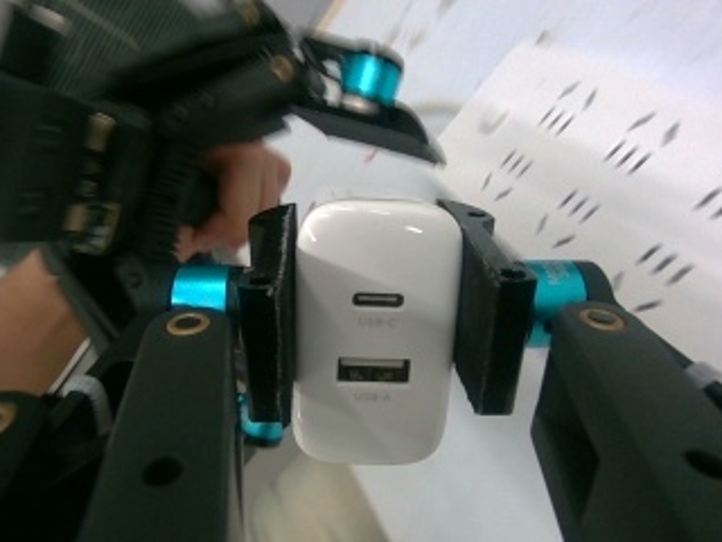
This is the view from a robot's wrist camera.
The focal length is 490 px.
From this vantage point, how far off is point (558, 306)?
8.5 cm

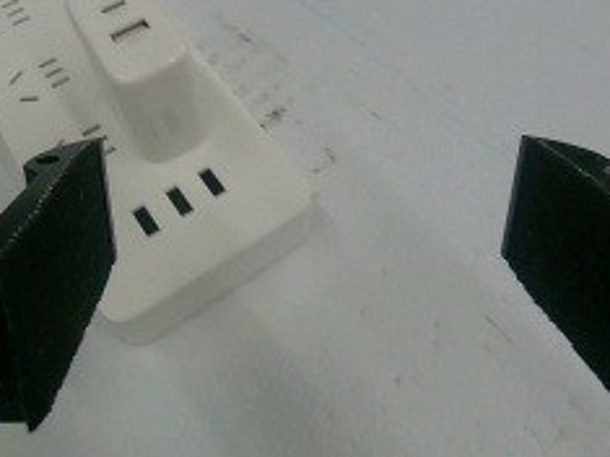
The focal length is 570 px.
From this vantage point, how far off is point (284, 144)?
25.0 cm

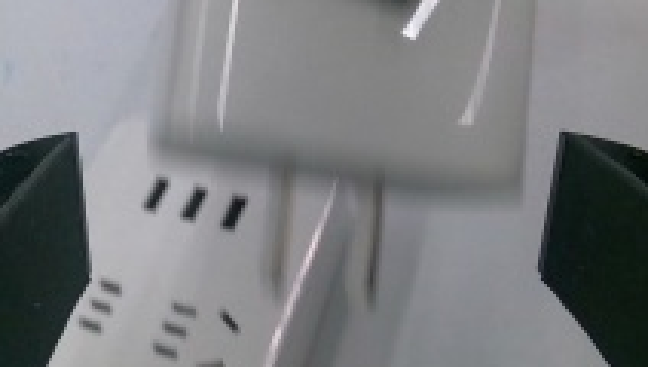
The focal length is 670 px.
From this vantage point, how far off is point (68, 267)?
9.3 cm

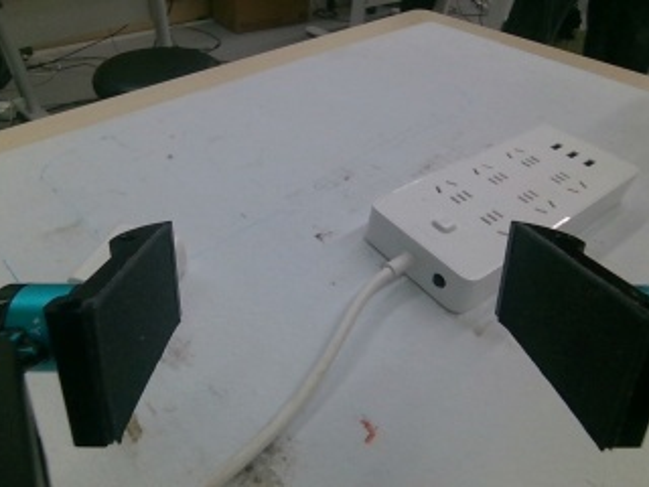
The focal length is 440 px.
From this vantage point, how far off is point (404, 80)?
52.0 cm

